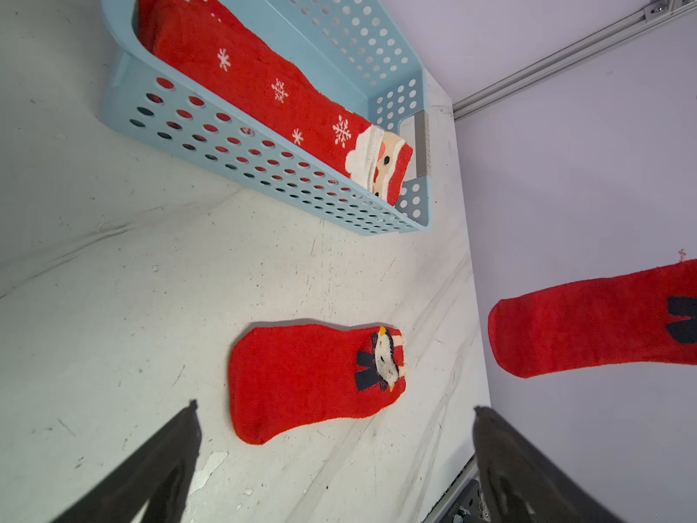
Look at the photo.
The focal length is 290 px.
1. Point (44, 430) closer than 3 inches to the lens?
nope
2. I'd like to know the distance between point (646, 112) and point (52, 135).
32.5 inches
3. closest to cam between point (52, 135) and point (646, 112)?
point (52, 135)
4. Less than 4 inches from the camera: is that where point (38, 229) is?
nope
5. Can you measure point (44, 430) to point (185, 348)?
2.8 inches
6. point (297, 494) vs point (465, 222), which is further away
point (465, 222)
